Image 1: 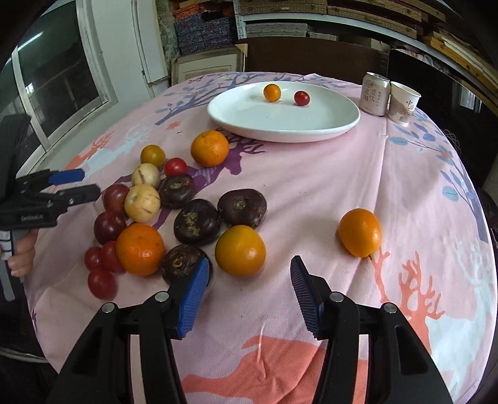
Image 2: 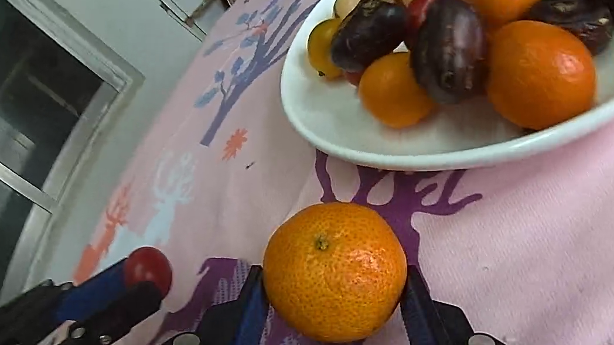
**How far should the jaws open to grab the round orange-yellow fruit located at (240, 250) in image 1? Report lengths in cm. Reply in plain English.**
Width-wise, the round orange-yellow fruit located at (240, 250) in image 1 comes in at 3.7 centimeters.

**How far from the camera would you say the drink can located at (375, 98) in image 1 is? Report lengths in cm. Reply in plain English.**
From where the picture was taken, the drink can located at (375, 98) in image 1 is about 28.0 centimeters away.

